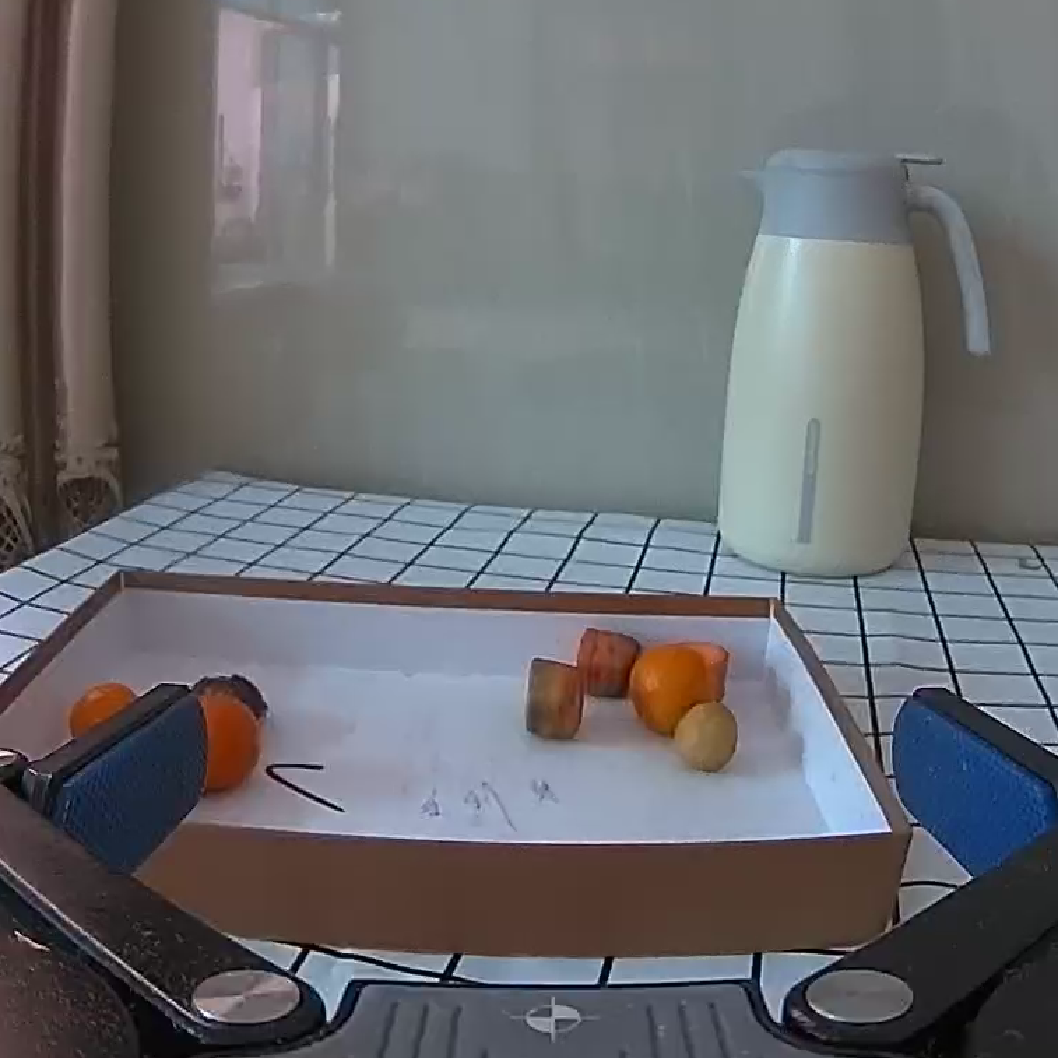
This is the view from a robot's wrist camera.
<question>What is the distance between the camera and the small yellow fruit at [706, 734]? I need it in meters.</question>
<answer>About 0.421 meters.</answer>
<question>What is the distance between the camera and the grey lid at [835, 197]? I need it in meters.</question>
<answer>About 0.629 meters.</answer>
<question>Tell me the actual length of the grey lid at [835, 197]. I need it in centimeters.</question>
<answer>About 9.3 centimeters.</answer>
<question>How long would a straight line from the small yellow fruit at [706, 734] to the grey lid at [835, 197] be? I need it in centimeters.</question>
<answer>About 36.3 centimeters.</answer>
